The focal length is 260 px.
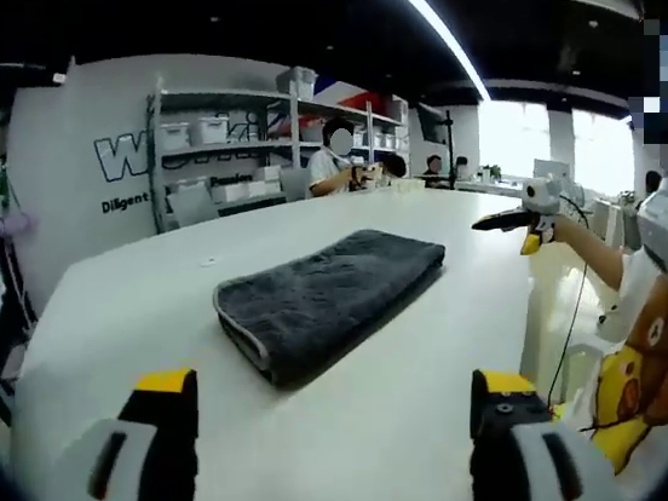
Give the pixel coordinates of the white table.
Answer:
(124, 316)

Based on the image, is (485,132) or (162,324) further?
(485,132)

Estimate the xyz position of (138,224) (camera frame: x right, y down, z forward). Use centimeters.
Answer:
(-184.6, -25.7, 187.0)

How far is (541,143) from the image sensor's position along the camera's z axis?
3753mm

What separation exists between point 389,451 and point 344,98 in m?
4.69

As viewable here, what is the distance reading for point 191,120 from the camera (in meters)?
2.07

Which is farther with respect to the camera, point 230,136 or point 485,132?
point 485,132

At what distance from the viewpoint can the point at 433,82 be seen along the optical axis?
4.23 meters

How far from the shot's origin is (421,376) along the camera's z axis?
0.682 feet

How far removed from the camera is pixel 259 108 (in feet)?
8.98

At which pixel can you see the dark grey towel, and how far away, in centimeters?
(329,298), 30.0 centimeters

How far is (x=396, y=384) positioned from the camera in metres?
0.20

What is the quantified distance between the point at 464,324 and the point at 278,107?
3255 millimetres

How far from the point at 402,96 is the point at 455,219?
5200 mm

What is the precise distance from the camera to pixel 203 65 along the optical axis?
206.9 cm

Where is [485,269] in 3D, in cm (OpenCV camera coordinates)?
(28.8, 3.4, 42.2)

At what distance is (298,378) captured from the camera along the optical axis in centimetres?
22.0

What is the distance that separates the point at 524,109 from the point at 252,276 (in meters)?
6.30

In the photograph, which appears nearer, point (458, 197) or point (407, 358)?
point (407, 358)
